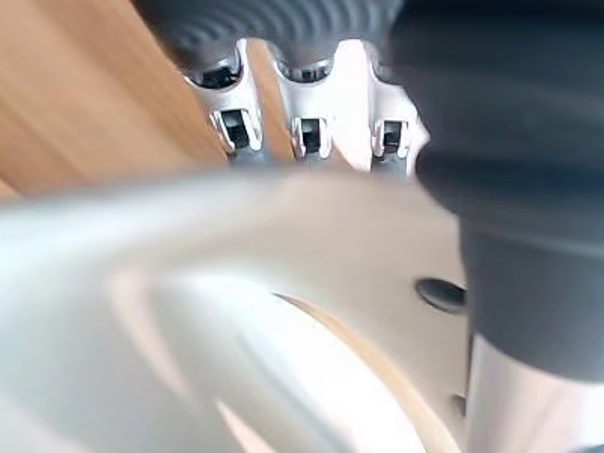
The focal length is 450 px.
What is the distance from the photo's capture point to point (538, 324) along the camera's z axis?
54 millimetres

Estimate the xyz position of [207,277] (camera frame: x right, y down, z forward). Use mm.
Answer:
(-25, 14, 123)

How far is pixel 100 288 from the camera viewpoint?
115mm

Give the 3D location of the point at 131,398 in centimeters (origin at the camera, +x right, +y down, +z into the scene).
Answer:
(-4.7, 4.7, 12.4)

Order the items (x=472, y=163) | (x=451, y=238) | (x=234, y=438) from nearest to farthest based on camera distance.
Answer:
(x=472, y=163), (x=451, y=238), (x=234, y=438)

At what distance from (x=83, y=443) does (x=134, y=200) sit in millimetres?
63

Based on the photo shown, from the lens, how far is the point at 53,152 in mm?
98

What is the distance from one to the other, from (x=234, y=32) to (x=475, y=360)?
3.35 inches

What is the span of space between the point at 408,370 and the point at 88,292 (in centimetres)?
8.7

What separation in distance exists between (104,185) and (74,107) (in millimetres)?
16

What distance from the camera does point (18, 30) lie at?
9.3 cm

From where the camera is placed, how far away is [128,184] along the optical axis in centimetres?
10.4

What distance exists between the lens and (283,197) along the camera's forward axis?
0.109m

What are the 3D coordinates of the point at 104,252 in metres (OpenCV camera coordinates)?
(-0.047, 0.006, 0.112)

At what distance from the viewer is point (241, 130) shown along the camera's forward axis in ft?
0.526

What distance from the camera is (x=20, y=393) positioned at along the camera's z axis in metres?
0.119

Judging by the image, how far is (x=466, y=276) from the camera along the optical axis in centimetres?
7.1

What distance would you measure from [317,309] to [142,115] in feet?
0.208

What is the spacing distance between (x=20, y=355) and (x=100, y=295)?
2.6 centimetres

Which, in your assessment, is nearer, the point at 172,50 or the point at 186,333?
the point at 172,50

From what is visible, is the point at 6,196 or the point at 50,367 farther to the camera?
the point at 50,367

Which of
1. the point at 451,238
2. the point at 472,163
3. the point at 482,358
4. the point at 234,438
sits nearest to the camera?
the point at 472,163
